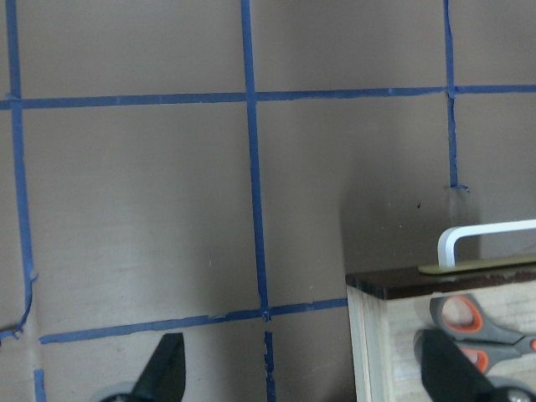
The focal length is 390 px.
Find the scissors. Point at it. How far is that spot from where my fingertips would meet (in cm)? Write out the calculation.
Where the fingertips would meet: at (300, 341), depth ≈ 16.0 cm
Scissors: at (484, 341), depth ≈ 35.4 cm
Forward = object depth − fingertip depth = 35.4 − 16.0 = 19.4 cm
Right of the fingertips ≈ 18.3 cm
Down from the fingertips ≈ 6.9 cm
Straight-line distance = √(forward² + right² + down²) = √(19.4² + 18.3² + 6.9²) = 27.5 cm
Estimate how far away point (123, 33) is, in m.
0.410
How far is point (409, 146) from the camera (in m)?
0.465
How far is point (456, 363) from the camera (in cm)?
12.0
